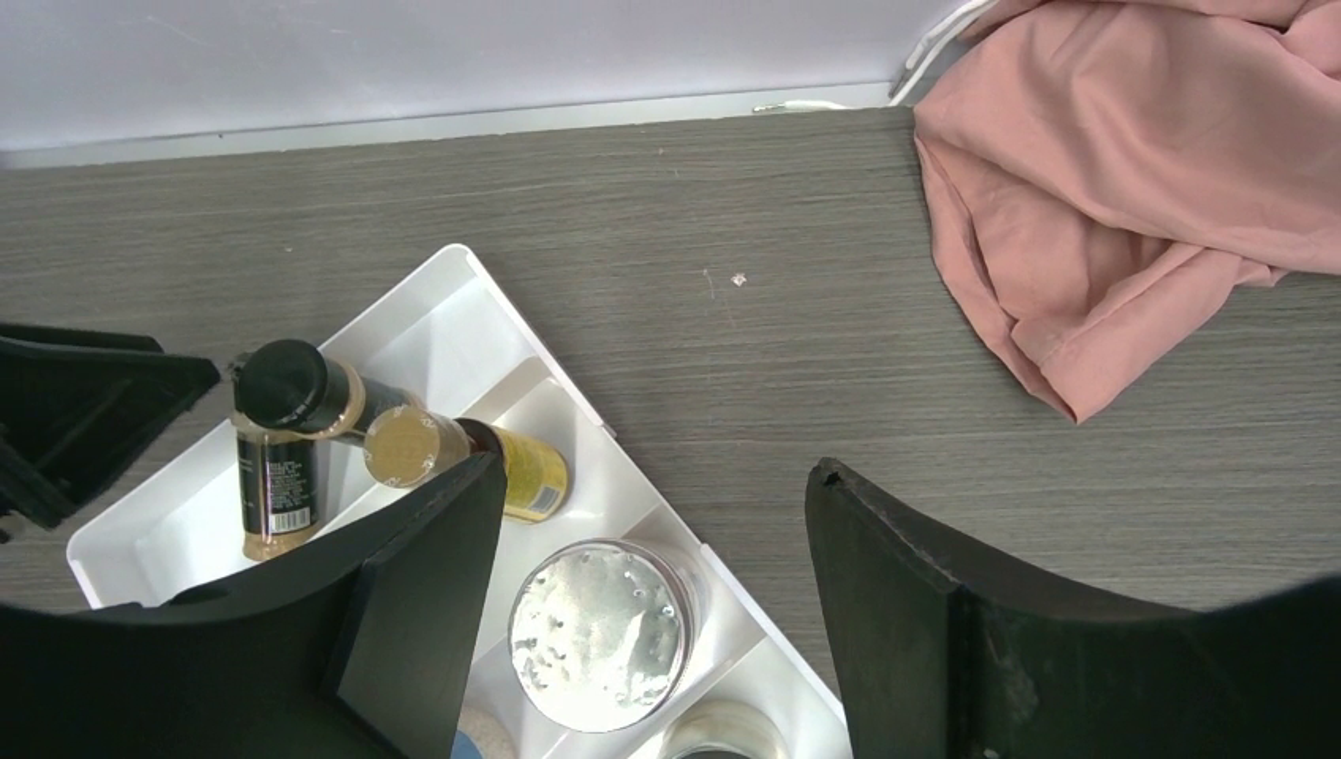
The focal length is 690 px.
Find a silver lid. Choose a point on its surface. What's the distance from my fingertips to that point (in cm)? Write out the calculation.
Where the fingertips would meet: pixel (648, 471), depth ≈ 14.9 cm
Silver lid: pixel (603, 625), depth ≈ 21.1 cm
Ahead = object depth - fingertip depth = 21.1 - 14.9 = 6.2 cm
Right of the fingertips ≈ -1.5 cm
Down from the fingertips ≈ 5.5 cm
Straight-line distance = sqrt(ahead^2 + right^2 + down^2) = sqrt(6.2^2 + (-1.5)^2 + 5.5^2) = 8.4 cm
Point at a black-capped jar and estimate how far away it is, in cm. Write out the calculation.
Location: (304, 394)
Edge pixels: (306, 437), (342, 363)
Size in pixels = sqrt((342 - 306)^2 + (437 - 363)^2) = 82 px
Physical size ≈ 3.6 cm
Depth = focal length * physical size / size in pixels = 690 * 3.6 / 82 = 30.3 cm
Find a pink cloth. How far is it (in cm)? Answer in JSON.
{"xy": [1129, 127], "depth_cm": 31.0}
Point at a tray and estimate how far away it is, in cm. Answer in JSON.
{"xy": [445, 340], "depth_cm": 40.2}
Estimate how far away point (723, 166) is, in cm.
40.9
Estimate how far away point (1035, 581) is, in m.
0.080
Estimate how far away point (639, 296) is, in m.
0.397
